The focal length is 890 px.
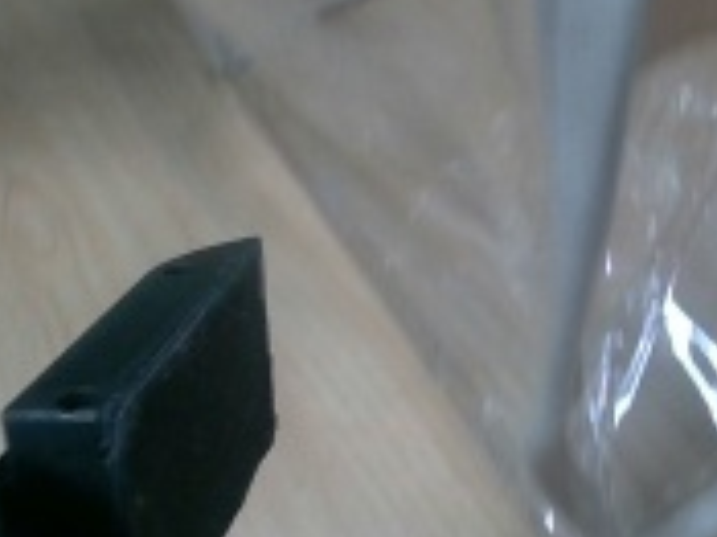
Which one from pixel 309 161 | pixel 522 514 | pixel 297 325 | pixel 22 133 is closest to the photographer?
pixel 522 514

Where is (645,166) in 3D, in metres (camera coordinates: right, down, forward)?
(0.093, -0.033, 0.280)

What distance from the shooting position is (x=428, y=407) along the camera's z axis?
25.4 cm

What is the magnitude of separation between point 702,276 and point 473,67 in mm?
119

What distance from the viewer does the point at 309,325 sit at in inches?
11.04

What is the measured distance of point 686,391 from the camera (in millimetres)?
235

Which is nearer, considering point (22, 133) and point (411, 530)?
point (411, 530)

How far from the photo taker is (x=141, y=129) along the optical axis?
1.151ft

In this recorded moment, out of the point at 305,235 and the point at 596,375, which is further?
the point at 305,235

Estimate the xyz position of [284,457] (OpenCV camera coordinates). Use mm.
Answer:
(-20, 53, 258)

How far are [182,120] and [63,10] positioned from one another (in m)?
0.102

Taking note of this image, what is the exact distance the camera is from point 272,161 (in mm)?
323

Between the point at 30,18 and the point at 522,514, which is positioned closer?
the point at 522,514

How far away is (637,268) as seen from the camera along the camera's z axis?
10.25 inches

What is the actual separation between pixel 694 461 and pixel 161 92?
0.243m

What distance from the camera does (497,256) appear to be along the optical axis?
0.276m

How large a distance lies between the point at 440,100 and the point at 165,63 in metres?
0.119

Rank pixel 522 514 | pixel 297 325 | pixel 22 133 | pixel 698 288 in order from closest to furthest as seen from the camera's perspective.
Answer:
pixel 522 514, pixel 698 288, pixel 297 325, pixel 22 133

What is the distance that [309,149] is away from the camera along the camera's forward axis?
1.056ft

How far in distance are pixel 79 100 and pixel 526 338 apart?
212 millimetres

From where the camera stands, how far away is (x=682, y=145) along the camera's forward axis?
28.0 cm

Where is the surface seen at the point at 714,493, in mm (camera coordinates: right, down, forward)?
(91, 58, 218)

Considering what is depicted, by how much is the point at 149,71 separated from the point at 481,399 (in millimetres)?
202
